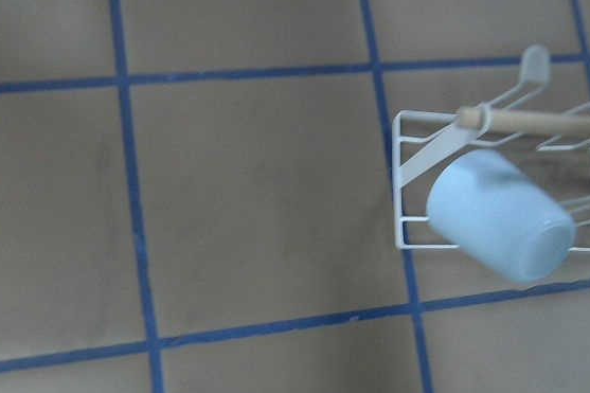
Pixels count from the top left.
Question: Test: the cup width greater than 4.9 cm?
Answer: yes

Question: Can you estimate how long the cup is?
Answer: ~10.3 cm

Question: Let me know the depth of the cup.
Answer: ~33.8 cm

